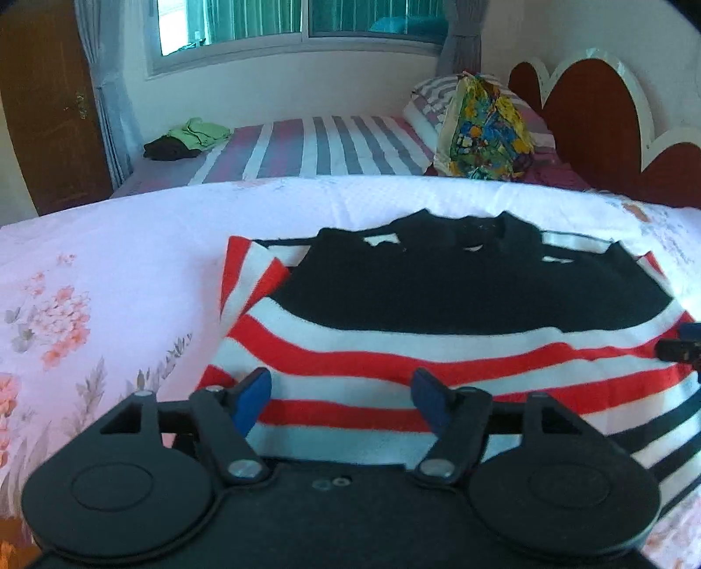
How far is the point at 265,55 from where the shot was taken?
122.4 cm

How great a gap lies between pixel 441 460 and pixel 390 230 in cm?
22.7

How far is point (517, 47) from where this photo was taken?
1.17 meters

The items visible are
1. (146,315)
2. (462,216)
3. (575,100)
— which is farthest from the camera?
(575,100)

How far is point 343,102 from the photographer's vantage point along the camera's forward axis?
1.43 m

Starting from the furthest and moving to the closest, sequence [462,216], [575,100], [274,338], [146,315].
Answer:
[575,100] > [462,216] > [146,315] > [274,338]

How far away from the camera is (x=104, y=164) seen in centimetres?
129.8

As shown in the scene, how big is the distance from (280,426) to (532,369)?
0.13 meters

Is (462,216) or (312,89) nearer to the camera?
(462,216)

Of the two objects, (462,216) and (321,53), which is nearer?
(462,216)

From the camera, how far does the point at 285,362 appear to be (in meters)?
0.16

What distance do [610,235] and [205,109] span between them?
1.70m

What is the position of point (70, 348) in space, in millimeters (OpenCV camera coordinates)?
(-213, 40, 184)

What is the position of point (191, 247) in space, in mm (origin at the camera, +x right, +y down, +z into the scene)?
(-139, -46, 272)

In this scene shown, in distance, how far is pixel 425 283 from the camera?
212 millimetres

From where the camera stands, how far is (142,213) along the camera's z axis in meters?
0.32

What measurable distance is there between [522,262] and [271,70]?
157.1cm

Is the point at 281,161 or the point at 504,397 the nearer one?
the point at 504,397

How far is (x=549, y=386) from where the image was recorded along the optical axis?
0.14 meters

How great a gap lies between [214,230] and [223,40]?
5.289ft

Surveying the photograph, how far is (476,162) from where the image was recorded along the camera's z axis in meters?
1.01

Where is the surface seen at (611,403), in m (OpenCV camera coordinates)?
(0.156, 0.062, 0.133)

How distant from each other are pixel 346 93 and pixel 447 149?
69.3cm
